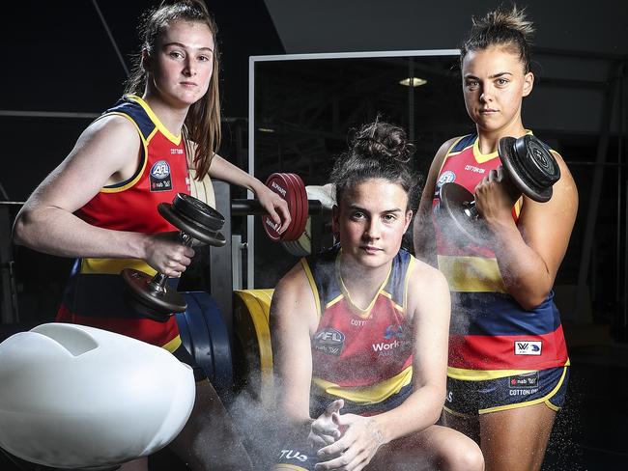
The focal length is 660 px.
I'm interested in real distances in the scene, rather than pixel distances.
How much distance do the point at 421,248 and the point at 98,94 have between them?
2598mm

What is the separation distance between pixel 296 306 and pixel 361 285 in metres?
0.09

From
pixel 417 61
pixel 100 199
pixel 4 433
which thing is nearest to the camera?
pixel 4 433

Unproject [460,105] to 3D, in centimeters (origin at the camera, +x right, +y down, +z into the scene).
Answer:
(61, -54, 278)

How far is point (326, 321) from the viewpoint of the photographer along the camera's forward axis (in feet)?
2.72

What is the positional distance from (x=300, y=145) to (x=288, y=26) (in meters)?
1.45

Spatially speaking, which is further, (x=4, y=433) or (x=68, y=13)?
(x=68, y=13)

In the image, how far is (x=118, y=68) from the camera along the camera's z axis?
10.1 feet

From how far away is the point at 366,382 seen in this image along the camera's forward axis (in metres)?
0.84

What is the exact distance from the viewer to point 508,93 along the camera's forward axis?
0.81 meters

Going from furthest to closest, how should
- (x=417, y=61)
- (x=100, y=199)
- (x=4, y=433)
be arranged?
(x=417, y=61) → (x=100, y=199) → (x=4, y=433)

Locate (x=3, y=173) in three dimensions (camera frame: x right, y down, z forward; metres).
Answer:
(-1.43, -0.29, 3.06)

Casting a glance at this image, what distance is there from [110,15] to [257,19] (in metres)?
0.68

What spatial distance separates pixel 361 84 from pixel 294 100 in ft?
1.64

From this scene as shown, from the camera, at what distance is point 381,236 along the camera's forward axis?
30.8 inches

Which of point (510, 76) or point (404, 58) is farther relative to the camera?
point (404, 58)

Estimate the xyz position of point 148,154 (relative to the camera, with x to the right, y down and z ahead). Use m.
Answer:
(-0.20, -0.10, 0.81)

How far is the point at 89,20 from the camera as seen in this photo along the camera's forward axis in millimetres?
3043

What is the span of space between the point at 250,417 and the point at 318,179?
19.0 inches

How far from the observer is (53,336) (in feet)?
2.19

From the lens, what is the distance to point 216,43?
0.83 meters

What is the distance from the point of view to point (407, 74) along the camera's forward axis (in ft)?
9.13

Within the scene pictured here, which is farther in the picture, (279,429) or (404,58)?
(404,58)
